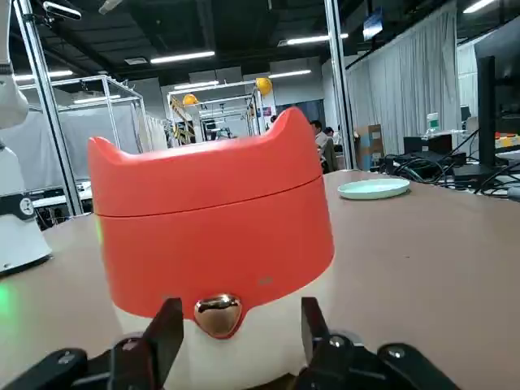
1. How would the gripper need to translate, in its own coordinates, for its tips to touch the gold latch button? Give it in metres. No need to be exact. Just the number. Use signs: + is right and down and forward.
[-0.02, 0.01, 0.02]
